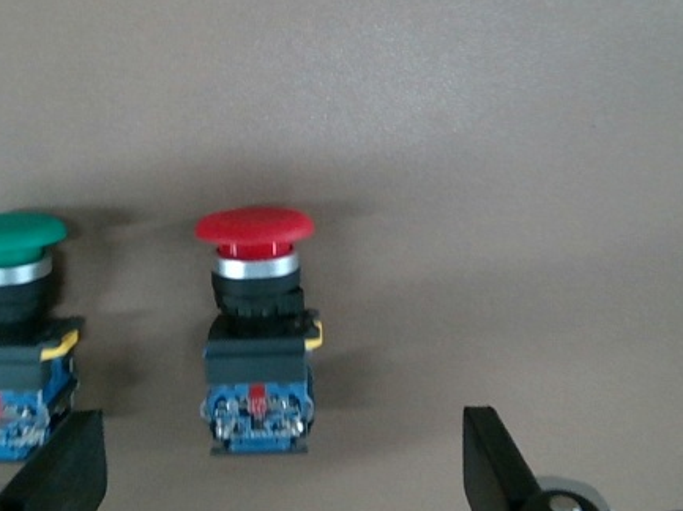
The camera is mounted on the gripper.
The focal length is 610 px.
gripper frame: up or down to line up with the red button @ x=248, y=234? Up.
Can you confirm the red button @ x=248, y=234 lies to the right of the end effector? No.
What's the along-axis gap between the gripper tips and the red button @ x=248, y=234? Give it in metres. Around 0.037 metres.
